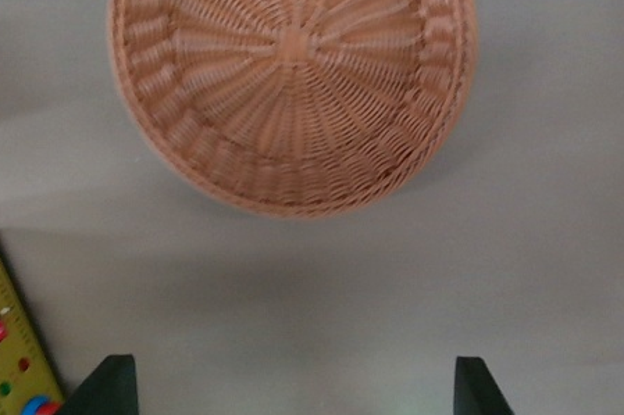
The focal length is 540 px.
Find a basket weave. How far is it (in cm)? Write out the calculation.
Pixel: (295, 39)
Edge pixels: (110, 34), (475, 34)
Size in the image = 475 - 110 = 365 px
Real size ≈ 28.9 cm
Depth = focal length × real size / size in the image = 540 × 28.9 / 365 = 42.8 cm
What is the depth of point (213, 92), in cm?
48.8
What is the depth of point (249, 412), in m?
0.653
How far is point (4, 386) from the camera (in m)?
0.536
